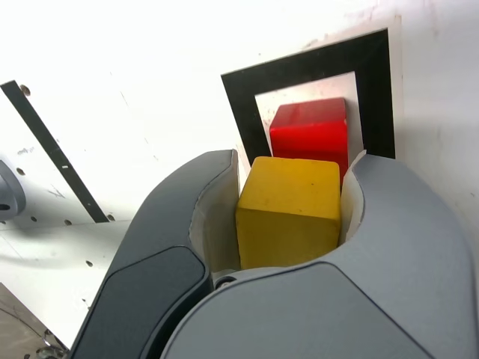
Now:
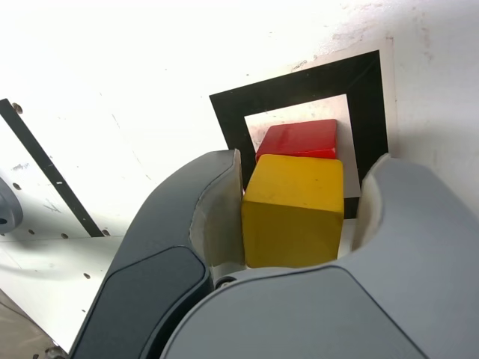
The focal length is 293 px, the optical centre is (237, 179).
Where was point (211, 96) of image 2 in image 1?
[222, 76]
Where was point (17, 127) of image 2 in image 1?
[24, 110]
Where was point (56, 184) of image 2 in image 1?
[62, 168]
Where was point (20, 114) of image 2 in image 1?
[28, 96]
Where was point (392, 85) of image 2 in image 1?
[399, 63]
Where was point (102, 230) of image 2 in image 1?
[107, 215]
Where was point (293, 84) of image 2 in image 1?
[303, 63]
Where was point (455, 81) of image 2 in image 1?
[459, 58]
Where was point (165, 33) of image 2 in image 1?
[179, 12]
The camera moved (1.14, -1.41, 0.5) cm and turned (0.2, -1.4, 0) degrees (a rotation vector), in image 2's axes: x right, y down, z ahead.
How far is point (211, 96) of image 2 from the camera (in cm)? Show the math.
In image 1: (222, 76)
Lens distortion: small
Corrected for the turn = (222, 76) rotated by (-0.2, 1.4, 0) degrees = (229, 77)
Shift in y = 77 - 96 = -19 px
Pixels from centre = 77 - 179 = -102 px
Depth = (focal length * move down - pixels from centre * move ahead) / shift = (293 * (-1.41) - (-102) * 0.5) / (-19) = (-413.13 - (-51)) / (-19) = -362.13 / (-19) = 19.1 cm
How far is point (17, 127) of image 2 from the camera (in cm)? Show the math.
In image 1: (24, 110)
Lens distortion: small
Corrected for the turn = (24, 110) rotated by (-0.2, 1.4, 0) degrees = (35, 112)
Shift in x = 35 - 17 = 18 px
Pixels from centre = 35 - 237 = -202 px
Depth = (focal length * move right - pixels from centre * move ahead) / shift = (293 * 1.14 - (-202) * 0.5) / 18 = (334.02 - (-101)) / 18 = 435.02 / 18 = 24.2 cm
